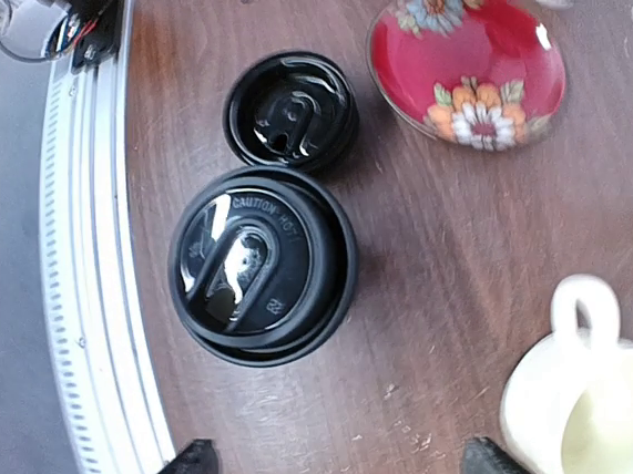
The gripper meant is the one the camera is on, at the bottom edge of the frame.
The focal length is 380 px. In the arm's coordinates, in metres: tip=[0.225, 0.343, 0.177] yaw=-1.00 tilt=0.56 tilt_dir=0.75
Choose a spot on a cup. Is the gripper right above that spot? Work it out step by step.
Cup: pixel (591, 418)
Spot straight below the gripper: (366, 373)
Error right in the picture ≈ 0.139 m
Error up in the picture ≈ -0.030 m
Picture right, in the arm's axes = (cos(yaw), sin(yaw)) = (cos(-1.00), sin(-1.00)) = (0.540, -0.841)
Picture up, in the arm's axes = (-sin(yaw), cos(yaw)) = (0.841, 0.540)
Move = error right × picture right + error up × picture up = 0.139 × (0.540, -0.841) + (-0.030) × (0.841, 0.540) = (0.050, -0.133) m
New position = tip + move = (0.225, 0.343) + (0.050, -0.133) = (0.275, 0.210) m
Distance to move = √(0.050² + (-0.133)²) = 0.142 m
Lined up (within 0.02 m)? 0.142 ≥ 0.02, so no
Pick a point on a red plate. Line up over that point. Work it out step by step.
Red plate: pixel (470, 71)
Spot straight below the gripper: (366, 373)
Error right in the picture ≈ 0.090 m
Error up in the picture ≈ 0.220 m
Picture right, in the arm's axes = (cos(yaw), sin(yaw)) = (cos(-1.00), sin(-1.00)) = (0.540, -0.841)
Picture up, in the arm's axes = (-sin(yaw), cos(yaw)) = (0.841, 0.540)
Move = error right × picture right + error up × picture up = 0.090 × (0.540, -0.841) + 0.220 × (0.841, 0.540) = (0.234, 0.043) m
New position = tip + move = (0.225, 0.343) + (0.234, 0.043) = (0.459, 0.386) m
Distance to move = √(0.234² + 0.043²) = 0.238 m
Already lined up (within 0.02 m)? 0.238 ≥ 0.02, so no
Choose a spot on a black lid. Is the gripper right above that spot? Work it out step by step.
Black lid: pixel (291, 115)
Spot straight below the gripper: (366, 373)
Error right in the picture ≈ -0.044 m
Error up in the picture ≈ 0.176 m
Picture right, in the arm's axes = (cos(yaw), sin(yaw)) = (cos(-1.00), sin(-1.00)) = (0.540, -0.841)
Picture up, in the arm's axes = (-sin(yaw), cos(yaw)) = (0.841, 0.540)
Move = error right × picture right + error up × picture up = -0.044 × (0.540, -0.841) + 0.176 × (0.841, 0.540) = (0.124, 0.132) m
New position = tip + move = (0.225, 0.343) + (0.124, 0.132) = (0.349, 0.475) m
Distance to move = √(0.124² + 0.132²) = 0.181 m
Lined up (within 0.02 m)? 0.181 ≥ 0.02, so no
